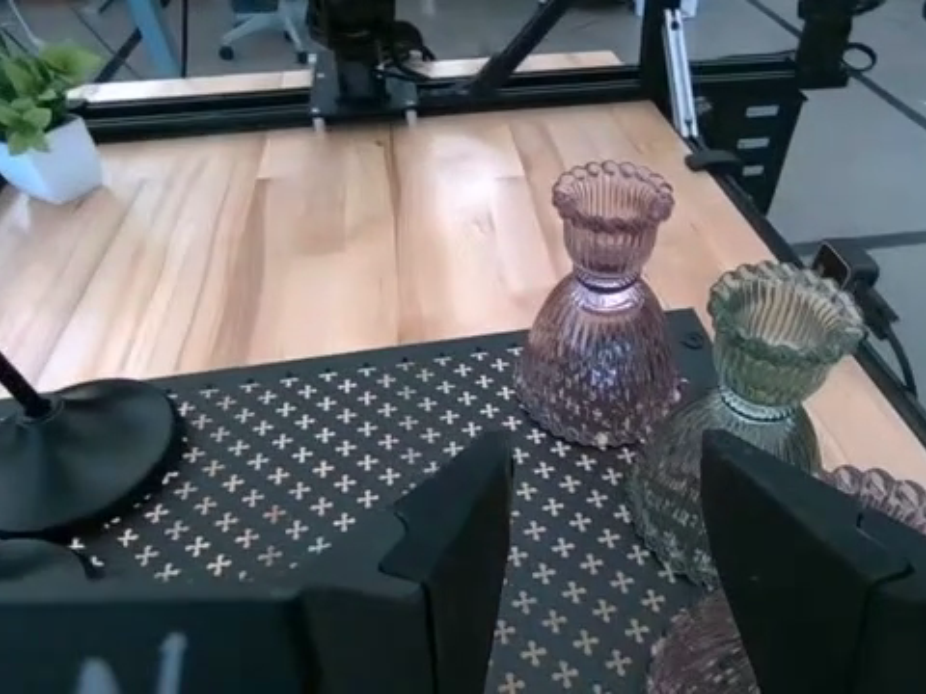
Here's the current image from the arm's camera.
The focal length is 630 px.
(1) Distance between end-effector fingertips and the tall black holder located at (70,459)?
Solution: 20 centimeters
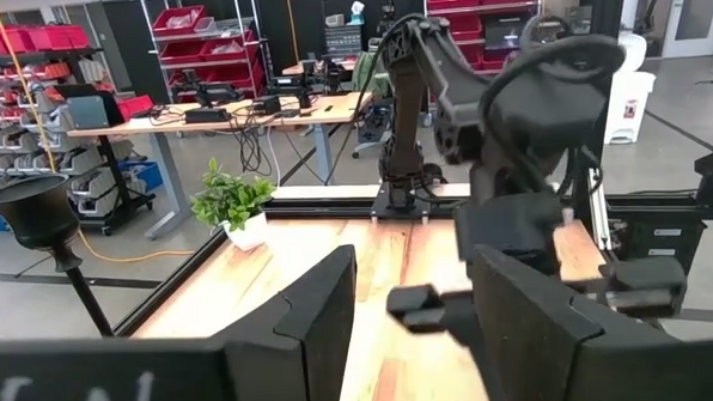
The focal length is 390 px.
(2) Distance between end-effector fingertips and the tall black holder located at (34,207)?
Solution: 18 centimeters
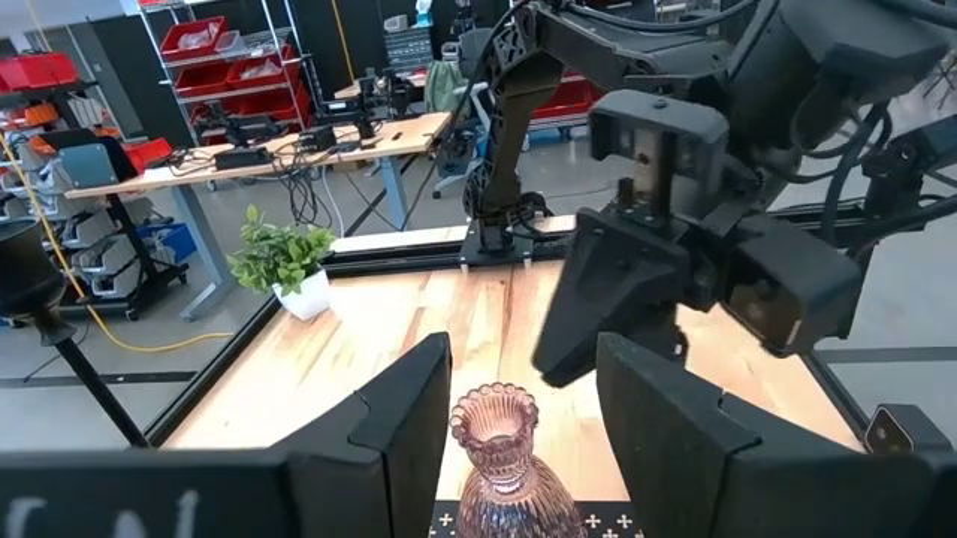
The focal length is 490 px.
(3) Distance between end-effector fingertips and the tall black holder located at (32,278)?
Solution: 18 centimeters
